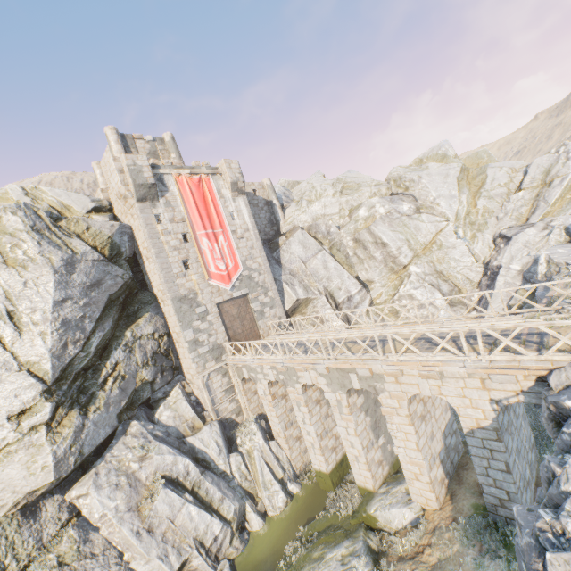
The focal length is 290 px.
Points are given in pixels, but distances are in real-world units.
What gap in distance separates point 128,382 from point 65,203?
493 inches

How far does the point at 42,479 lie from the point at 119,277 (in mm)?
10488

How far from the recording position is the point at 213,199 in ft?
72.2

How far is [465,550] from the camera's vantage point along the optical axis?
31.6 ft

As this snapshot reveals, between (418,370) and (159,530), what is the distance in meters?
14.2

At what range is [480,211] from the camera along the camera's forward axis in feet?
85.3

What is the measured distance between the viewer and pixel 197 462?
1666 cm

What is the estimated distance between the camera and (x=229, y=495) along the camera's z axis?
15.8m

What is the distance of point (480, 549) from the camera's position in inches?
378

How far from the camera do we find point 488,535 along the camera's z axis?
9.91 m

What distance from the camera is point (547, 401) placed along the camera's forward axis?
7.09 metres

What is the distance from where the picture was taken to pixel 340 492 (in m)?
16.2

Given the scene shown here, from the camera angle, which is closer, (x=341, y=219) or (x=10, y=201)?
(x=10, y=201)

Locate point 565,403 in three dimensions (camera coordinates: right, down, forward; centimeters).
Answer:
(630, 266, 643)

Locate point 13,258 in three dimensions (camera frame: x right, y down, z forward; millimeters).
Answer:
(-13857, -1388, 14562)

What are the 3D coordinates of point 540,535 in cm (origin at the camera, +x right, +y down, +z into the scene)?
(358, 351, 401)

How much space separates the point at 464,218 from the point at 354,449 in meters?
22.8

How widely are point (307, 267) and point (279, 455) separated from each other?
1606 centimetres

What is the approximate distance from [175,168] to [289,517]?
23.2 metres

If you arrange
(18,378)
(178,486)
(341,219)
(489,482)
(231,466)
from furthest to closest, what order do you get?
(341,219) → (231,466) → (178,486) → (18,378) → (489,482)

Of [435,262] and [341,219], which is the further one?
[341,219]

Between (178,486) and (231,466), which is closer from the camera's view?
(178,486)

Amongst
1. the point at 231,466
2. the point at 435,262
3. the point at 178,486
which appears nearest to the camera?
the point at 178,486
